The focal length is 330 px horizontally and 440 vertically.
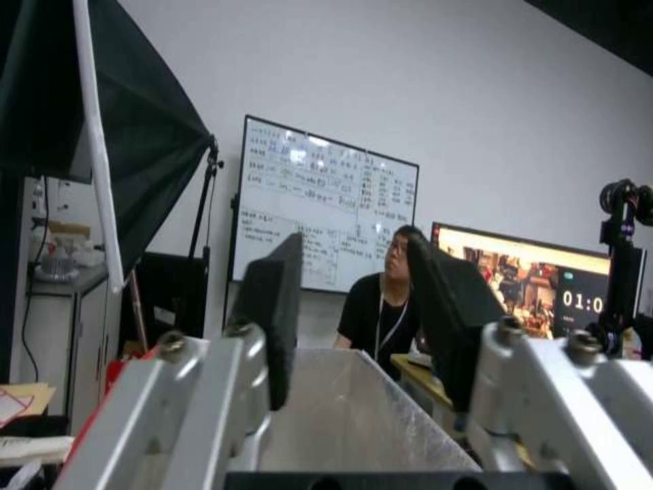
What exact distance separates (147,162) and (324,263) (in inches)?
66.45

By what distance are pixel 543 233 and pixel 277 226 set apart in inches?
109.15

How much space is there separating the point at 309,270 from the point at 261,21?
148.2 cm

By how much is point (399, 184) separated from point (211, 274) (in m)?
1.63

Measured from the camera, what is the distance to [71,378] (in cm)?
143.9

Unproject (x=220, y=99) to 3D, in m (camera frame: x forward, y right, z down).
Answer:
(2.453, -0.803, -0.809)

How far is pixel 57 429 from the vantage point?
991 mm

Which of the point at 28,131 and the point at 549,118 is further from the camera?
the point at 549,118

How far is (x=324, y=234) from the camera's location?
2.62 meters

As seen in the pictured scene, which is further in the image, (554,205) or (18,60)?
(554,205)

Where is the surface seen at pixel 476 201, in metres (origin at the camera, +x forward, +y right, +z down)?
(3.170, 1.429, -0.313)

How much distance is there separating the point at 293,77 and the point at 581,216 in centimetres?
327.1

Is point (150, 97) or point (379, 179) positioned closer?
point (150, 97)

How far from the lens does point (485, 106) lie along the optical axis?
315.2 cm

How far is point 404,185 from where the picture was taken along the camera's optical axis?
111.95 inches

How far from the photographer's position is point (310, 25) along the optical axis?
264.1 cm

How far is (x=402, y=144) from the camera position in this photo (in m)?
2.90

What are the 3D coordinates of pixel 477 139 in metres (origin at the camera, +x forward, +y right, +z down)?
(3.136, 1.428, -0.753)

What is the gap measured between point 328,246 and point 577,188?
2.87m

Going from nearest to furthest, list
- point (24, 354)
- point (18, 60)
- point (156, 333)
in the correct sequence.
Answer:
point (18, 60), point (24, 354), point (156, 333)

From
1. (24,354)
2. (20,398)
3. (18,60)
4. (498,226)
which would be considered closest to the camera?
(18,60)

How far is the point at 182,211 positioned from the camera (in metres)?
2.40

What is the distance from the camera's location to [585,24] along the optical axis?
348.2cm
